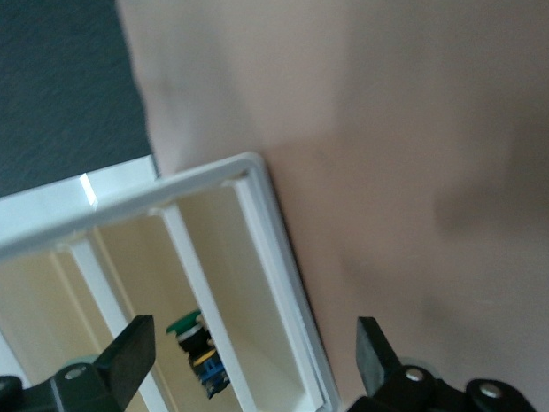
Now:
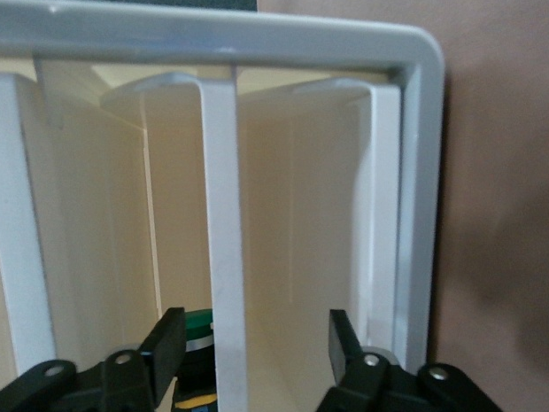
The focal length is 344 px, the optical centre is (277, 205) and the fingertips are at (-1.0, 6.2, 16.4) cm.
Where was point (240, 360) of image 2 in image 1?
[224, 334]
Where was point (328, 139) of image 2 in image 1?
[225, 200]
